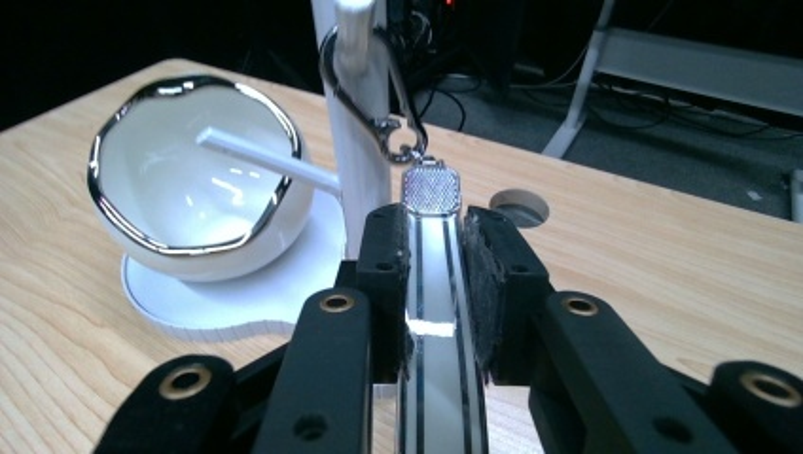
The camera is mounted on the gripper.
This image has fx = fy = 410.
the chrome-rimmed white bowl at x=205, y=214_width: 131 mm.
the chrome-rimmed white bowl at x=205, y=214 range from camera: 301 mm.
